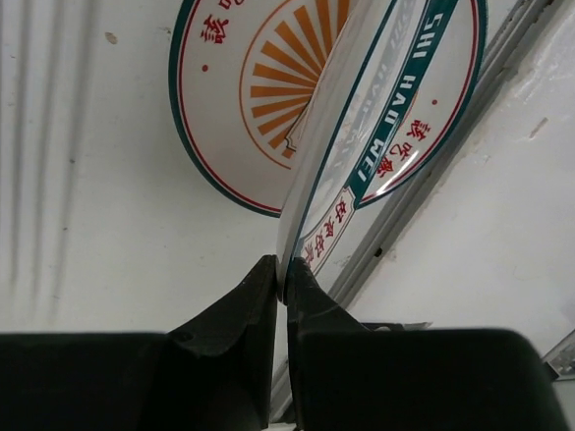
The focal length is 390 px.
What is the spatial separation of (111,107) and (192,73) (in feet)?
0.159

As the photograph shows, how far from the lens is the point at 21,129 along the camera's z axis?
193mm

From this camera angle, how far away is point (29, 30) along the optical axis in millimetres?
170

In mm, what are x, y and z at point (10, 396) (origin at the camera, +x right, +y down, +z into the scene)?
(-22, 15, 31)

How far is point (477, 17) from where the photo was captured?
20.8cm

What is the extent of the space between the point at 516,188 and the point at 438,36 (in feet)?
0.606

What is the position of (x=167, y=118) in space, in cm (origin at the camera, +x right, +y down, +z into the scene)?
(-6.5, -5.3, 21.1)

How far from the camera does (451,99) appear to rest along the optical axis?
23.8 centimetres

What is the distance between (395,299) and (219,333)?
1.113 feet

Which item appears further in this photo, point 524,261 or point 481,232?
point 524,261

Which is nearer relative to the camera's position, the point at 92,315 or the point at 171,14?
the point at 171,14

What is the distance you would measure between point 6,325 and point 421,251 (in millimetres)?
330

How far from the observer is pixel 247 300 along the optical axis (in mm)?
97

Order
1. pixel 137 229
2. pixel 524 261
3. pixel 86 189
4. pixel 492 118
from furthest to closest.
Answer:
pixel 524 261, pixel 492 118, pixel 137 229, pixel 86 189

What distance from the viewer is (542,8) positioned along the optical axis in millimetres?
234

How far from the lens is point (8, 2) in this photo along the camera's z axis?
0.163 meters

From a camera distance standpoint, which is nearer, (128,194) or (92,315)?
(128,194)

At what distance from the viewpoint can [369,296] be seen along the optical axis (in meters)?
0.369

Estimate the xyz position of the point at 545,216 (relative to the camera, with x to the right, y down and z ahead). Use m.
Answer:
(0.255, 0.001, 0.371)

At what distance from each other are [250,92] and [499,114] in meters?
0.187

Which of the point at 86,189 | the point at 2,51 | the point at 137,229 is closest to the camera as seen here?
the point at 2,51

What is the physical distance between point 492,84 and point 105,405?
0.976ft

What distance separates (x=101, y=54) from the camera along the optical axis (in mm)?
183
